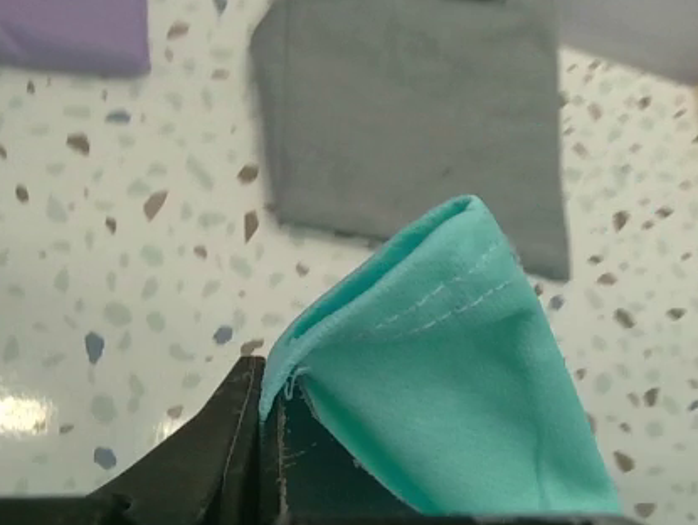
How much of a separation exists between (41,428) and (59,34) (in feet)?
0.940

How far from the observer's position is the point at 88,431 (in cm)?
41.2

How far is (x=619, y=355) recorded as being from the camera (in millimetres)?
587

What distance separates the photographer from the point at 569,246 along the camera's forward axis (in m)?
0.593

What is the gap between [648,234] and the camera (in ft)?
2.149

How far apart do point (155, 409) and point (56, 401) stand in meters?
0.064

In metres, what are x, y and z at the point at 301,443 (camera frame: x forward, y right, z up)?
(0.094, -0.007, -0.026)

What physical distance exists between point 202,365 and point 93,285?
0.312ft

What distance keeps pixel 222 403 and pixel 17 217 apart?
0.400m

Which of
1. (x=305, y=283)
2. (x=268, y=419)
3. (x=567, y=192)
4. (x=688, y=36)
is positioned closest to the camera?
(x=268, y=419)

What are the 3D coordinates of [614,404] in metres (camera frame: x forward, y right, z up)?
(0.566, 0.223, -0.120)

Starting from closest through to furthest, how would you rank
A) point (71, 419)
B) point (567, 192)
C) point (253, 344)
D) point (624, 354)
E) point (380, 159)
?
1. point (71, 419)
2. point (253, 344)
3. point (380, 159)
4. point (624, 354)
5. point (567, 192)

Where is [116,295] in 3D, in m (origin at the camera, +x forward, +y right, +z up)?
(0.451, -0.163, -0.023)

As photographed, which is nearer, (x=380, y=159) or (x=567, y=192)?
(x=380, y=159)

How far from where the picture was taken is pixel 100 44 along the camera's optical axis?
0.486 m

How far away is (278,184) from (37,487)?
0.882ft

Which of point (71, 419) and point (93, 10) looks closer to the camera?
point (71, 419)

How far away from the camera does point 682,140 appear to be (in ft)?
2.380

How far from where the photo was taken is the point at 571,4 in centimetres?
70.6

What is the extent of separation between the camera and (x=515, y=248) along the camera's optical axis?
566 millimetres

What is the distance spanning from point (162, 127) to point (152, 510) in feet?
1.578

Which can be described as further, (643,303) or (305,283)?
(643,303)

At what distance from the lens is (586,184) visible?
2.135 feet
